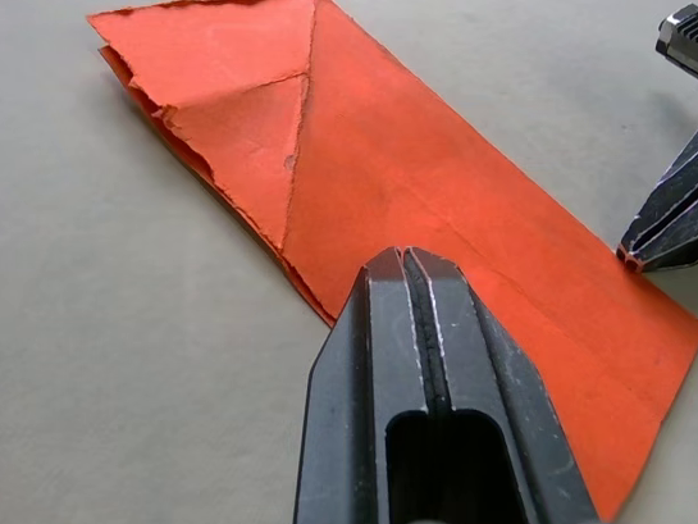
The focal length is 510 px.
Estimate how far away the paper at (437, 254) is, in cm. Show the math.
True size ≈ 15.2 cm
Edges: (154, 6), (651, 442)
Size in the image = √((651 − 154)² + (442 − 6)²) = 661 px
Distance from the camera = focal length × true size ÷ size in the image = 510 × 15.2 ÷ 661 = 11.7 cm
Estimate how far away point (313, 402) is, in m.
0.061
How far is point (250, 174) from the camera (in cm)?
10.9
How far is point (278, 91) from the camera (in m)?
0.123
